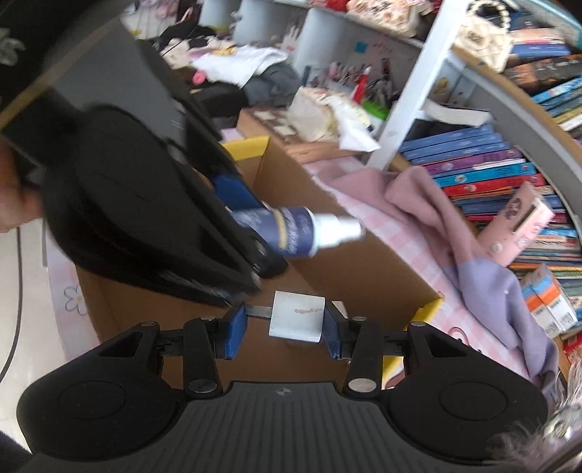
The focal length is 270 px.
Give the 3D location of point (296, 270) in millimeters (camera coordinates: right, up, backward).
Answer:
(17, -32, -317)

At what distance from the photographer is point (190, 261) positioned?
6.9cm

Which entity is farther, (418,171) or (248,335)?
(418,171)

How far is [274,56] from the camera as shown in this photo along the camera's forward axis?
0.571 meters

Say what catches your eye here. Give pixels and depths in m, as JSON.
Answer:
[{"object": "spray bottle", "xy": [294, 233], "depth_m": 0.164}, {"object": "white charger block", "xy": [297, 319], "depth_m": 0.129}]

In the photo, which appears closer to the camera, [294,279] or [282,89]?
[294,279]

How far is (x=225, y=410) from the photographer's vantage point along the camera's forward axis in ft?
0.157

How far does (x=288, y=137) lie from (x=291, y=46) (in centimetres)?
52.4

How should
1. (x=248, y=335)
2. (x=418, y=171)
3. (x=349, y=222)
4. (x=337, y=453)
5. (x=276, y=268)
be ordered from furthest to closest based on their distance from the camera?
(x=418, y=171), (x=248, y=335), (x=349, y=222), (x=276, y=268), (x=337, y=453)

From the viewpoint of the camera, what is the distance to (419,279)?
0.649ft

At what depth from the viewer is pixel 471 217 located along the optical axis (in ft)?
1.535

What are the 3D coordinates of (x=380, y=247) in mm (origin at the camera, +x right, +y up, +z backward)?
(84, -4, -219)

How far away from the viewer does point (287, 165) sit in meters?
0.271

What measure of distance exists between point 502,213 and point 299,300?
17.93 inches

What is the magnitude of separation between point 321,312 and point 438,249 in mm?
375

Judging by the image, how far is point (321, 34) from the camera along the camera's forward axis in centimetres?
63.5

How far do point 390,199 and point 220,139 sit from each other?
1.100 feet

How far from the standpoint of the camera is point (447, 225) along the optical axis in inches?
14.88
